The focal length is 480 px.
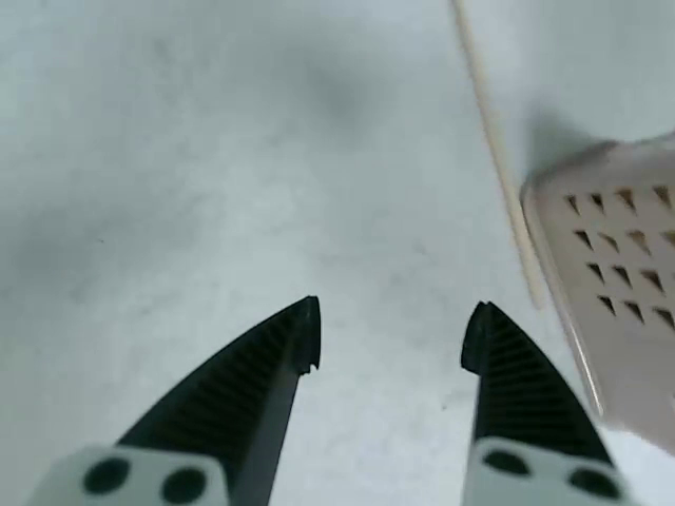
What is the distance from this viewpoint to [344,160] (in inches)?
9.51

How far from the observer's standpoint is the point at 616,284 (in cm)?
22.2

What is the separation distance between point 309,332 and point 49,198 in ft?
0.499

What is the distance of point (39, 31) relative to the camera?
21.1 centimetres

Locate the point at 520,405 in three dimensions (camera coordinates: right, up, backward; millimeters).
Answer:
(36, -30, -92)

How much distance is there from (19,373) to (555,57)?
310 millimetres

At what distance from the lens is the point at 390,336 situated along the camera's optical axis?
0.246 meters

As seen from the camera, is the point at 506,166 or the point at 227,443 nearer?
the point at 227,443

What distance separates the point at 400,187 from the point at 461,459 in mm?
148

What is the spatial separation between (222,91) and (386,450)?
19.7 centimetres

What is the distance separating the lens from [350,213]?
0.242 meters

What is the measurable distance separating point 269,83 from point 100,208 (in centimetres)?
9.8

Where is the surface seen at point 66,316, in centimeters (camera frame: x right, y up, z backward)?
(-11.7, -3.1, -21.3)

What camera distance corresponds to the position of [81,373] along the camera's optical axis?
0.215m

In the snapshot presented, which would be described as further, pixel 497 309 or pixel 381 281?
pixel 381 281

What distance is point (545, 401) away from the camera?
3.65 inches

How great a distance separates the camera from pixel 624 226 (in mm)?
204

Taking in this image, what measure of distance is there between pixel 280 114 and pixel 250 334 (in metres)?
0.147

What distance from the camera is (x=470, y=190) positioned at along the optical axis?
0.256 metres

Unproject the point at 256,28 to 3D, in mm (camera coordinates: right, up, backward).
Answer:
(-36, 105, -233)

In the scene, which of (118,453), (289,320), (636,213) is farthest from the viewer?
(636,213)

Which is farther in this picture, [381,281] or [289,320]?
[381,281]

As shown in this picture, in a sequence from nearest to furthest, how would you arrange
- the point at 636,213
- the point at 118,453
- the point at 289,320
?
the point at 118,453 < the point at 289,320 < the point at 636,213
